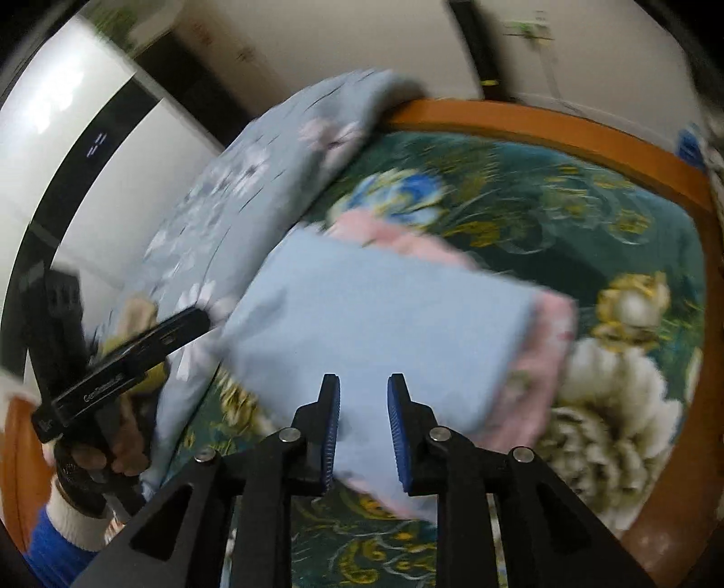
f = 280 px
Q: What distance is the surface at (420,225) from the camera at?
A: About 357 mm.
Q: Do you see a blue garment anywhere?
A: Yes.
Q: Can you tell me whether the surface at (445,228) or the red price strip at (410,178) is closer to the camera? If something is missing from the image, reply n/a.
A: n/a
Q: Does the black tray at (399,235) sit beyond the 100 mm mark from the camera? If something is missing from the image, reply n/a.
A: n/a
